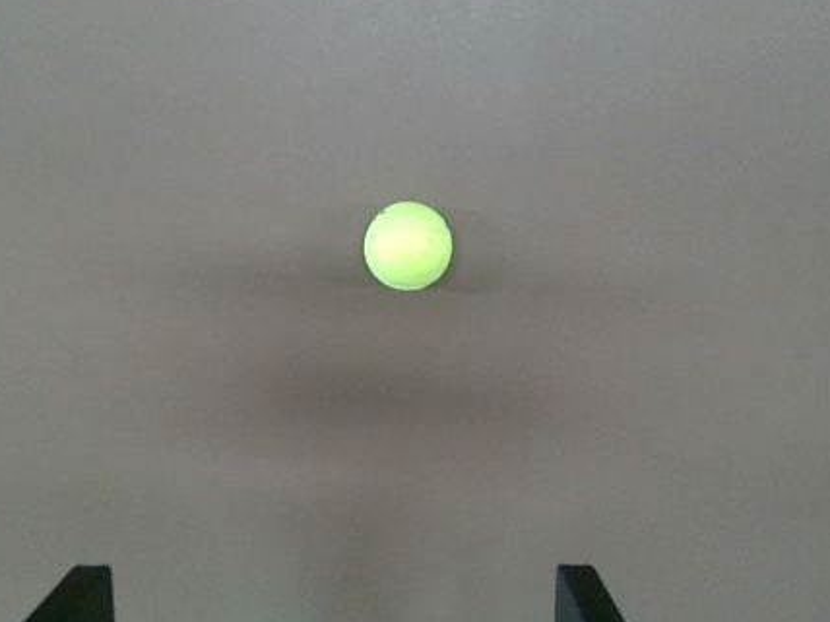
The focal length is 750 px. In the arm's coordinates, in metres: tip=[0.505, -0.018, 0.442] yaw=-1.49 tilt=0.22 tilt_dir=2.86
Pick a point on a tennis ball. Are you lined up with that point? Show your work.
Tennis ball: pixel (408, 248)
Where the gripper would land: (412, 222)
Gap right in the image ≈ -0.003 m
Gap up in the image ≈ -0.019 m
Image right, in the arm's axes = (cos(yaw), sin(yaw)) = (cos(-1.49), sin(-1.49)) = (0.081, -0.997)
Image up, in the arm's axes = (-sin(yaw), cos(yaw)) = (0.997, 0.081)
Move = gap right × image right + gap up × image up = -0.003 × (0.081, -0.997) + (-0.019) × (0.997, 0.081) = (-0.019, 0.001) m
Goal = tip + move = (0.505, -0.018) + (-0.019, 0.001) = (0.486, -0.017) m
Distance to move = √((-0.019)² + 0.001²) = 0.019 m
Lined up (within 0.02 m)? 0.019 < 0.02, so yes
